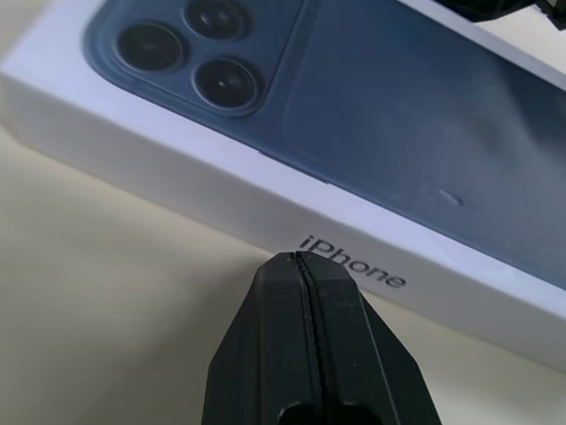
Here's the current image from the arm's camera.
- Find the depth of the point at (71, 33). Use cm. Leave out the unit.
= 8.3
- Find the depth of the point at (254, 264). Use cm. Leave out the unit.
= 10.5
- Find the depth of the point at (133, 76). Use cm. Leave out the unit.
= 8.5
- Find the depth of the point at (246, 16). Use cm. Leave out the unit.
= 10.2
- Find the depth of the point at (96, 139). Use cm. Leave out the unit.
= 8.7
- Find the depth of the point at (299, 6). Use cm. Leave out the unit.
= 11.1
